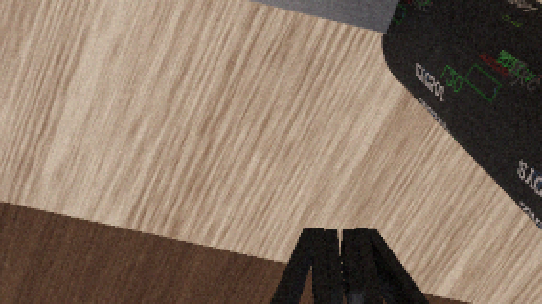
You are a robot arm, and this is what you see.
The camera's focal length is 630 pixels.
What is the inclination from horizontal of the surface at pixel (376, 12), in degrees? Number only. 0
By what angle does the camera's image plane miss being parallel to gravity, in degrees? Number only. 55
